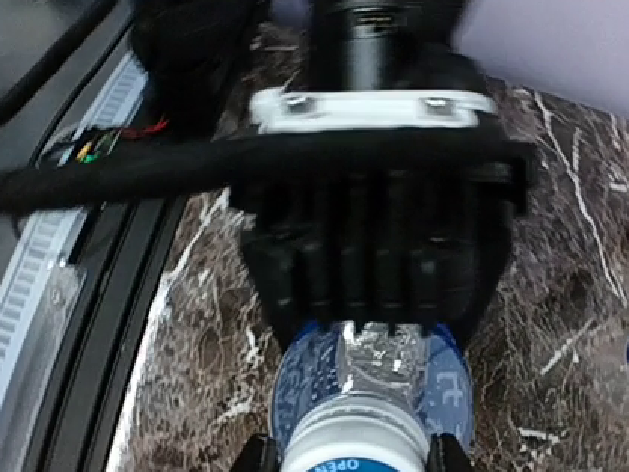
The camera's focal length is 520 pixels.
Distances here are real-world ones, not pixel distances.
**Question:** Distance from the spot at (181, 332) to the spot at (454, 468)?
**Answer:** 322 mm

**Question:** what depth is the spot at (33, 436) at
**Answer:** 314 mm

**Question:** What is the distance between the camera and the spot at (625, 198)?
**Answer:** 513 mm

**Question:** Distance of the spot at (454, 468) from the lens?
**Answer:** 79 mm

